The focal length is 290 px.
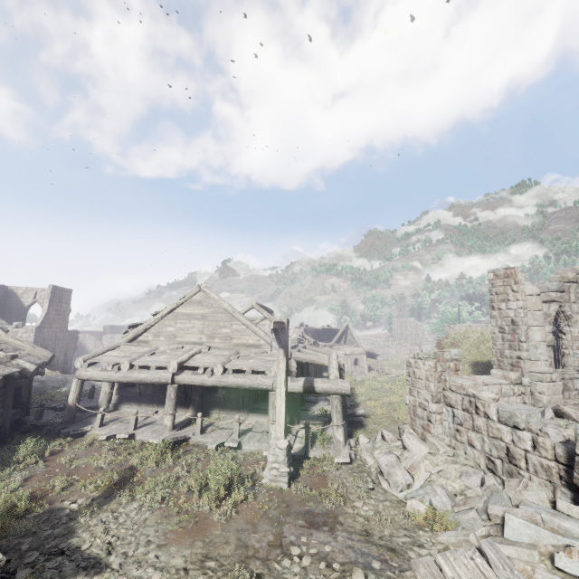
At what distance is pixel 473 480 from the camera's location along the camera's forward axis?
25.0ft

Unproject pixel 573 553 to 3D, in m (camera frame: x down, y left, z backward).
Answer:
(4.77, -5.13, -5.24)

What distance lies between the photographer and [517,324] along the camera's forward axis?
11.6 m

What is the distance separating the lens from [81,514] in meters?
6.83

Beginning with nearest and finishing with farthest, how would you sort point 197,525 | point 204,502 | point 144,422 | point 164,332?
point 197,525 → point 204,502 → point 144,422 → point 164,332

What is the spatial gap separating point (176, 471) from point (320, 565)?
5.17 metres

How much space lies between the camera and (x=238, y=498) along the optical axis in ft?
24.6

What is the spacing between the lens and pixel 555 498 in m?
6.56

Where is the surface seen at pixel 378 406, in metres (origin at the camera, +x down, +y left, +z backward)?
(6.25, -4.75, -15.45)

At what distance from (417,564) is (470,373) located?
52.3 ft

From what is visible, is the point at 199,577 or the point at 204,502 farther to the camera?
the point at 204,502

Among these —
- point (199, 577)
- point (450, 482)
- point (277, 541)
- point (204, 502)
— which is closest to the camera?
point (199, 577)

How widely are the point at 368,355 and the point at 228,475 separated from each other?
32862 mm

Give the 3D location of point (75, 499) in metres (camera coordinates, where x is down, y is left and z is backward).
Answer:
(5.42, 5.51, -7.45)

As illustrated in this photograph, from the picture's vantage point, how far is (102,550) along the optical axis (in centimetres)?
585

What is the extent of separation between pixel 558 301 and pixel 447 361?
24.2 feet

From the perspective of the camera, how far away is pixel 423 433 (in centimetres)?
979

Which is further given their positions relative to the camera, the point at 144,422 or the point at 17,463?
the point at 144,422

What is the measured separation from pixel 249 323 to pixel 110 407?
7910mm

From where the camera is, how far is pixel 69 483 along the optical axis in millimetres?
8102

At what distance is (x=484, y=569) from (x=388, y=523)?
2777 millimetres

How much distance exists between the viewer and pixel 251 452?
415 inches

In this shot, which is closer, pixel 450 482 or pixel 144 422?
pixel 450 482
